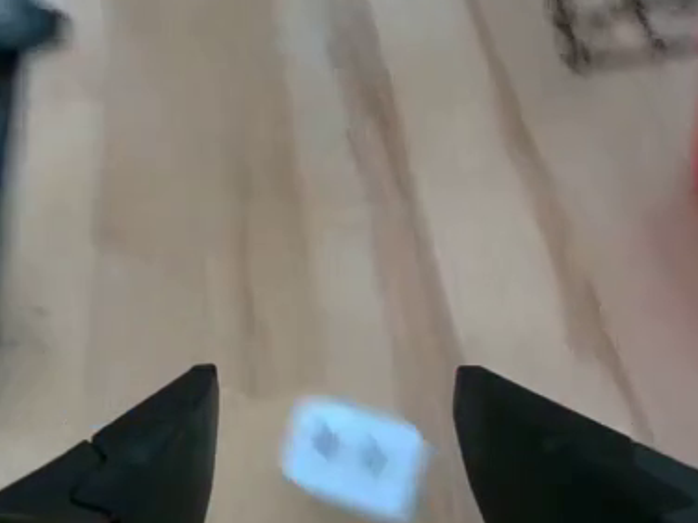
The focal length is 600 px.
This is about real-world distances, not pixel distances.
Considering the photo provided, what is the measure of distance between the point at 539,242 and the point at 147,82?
0.202 meters

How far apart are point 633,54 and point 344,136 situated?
121mm

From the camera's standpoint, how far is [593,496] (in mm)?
69

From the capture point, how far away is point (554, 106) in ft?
0.839

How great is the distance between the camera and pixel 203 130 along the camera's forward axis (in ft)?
0.905

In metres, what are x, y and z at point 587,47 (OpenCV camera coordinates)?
(0.098, -0.089, 0.268)

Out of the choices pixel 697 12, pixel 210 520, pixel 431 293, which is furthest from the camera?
pixel 697 12

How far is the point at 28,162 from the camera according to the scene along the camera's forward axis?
0.282 meters

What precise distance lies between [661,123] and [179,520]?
23.6 cm

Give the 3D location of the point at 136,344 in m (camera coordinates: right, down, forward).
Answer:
(-0.084, 0.032, 0.227)

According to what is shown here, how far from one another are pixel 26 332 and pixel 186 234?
79mm

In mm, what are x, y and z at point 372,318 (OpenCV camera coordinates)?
(8, 21, 222)

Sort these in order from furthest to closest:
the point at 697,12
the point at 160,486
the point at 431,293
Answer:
the point at 697,12 → the point at 431,293 → the point at 160,486

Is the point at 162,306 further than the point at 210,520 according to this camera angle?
Yes

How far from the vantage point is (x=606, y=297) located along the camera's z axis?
0.215m

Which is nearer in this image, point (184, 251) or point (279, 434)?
point (279, 434)

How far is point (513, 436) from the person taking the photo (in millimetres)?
86

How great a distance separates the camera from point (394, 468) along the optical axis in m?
0.146

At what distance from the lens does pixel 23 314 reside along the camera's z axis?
0.787 feet

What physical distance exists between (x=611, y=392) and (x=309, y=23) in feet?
0.702

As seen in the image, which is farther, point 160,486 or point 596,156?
point 596,156

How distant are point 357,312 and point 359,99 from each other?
0.338 ft

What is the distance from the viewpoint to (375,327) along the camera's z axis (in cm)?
21.9
